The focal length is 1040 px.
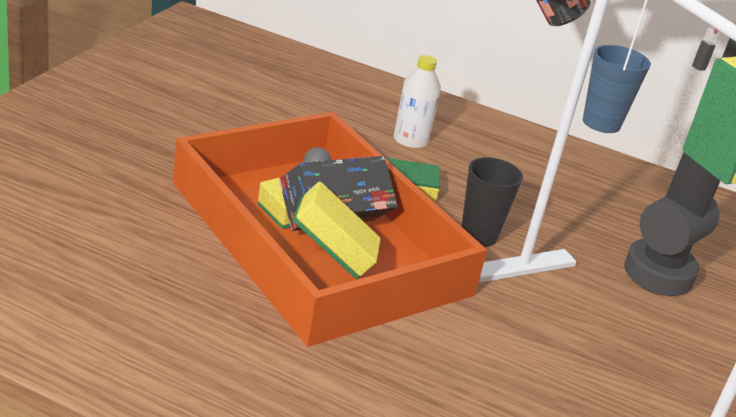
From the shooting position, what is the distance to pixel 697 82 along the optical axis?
1.759 metres

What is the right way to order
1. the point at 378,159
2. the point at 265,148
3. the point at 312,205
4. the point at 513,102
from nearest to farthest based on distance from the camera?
the point at 312,205 → the point at 378,159 → the point at 265,148 → the point at 513,102

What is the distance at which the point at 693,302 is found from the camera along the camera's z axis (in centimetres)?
144.9

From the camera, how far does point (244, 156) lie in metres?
1.523

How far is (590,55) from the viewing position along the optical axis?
1268 mm

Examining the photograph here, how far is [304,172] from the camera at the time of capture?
53.66 inches

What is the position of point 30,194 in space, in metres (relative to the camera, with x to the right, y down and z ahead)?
(-0.457, -0.019, 1.413)

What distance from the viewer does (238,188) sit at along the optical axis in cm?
150.2

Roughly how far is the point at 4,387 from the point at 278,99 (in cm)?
76.4

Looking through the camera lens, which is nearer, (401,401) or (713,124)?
(713,124)

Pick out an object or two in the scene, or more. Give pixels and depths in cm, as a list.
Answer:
- sponge (338,230): 128.9 cm
- cup (489,197): 142.6 cm
- bottle (418,104): 164.7 cm

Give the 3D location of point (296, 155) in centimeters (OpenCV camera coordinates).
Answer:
(-10.9, -8.1, 157.9)

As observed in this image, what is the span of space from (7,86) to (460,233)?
166.9 centimetres

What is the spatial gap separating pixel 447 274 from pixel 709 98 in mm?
412

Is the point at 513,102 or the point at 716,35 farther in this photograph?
the point at 513,102

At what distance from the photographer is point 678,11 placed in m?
1.719

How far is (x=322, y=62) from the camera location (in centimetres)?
189.7

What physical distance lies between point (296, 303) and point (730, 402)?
50.1 centimetres
